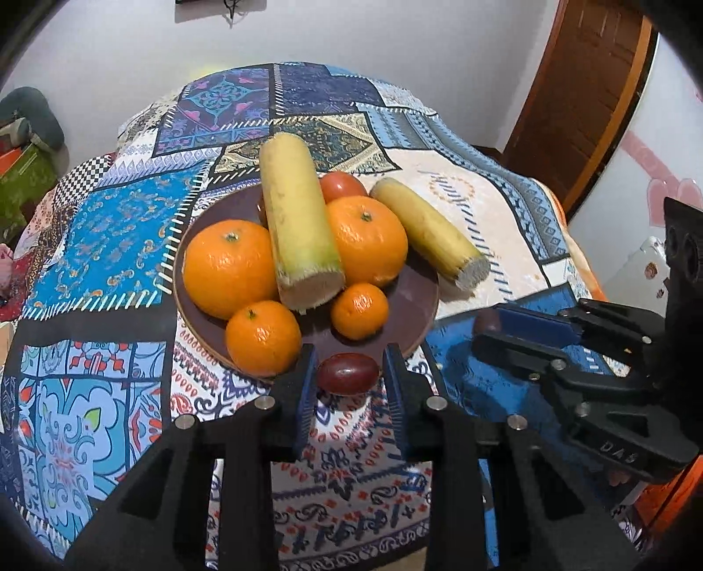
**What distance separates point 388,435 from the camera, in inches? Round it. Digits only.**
5

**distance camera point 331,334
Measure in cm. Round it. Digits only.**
17

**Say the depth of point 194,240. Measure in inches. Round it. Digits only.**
5

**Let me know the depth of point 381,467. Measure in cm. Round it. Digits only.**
12

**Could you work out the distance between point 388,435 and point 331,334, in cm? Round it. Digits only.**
7

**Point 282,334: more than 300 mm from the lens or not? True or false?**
false

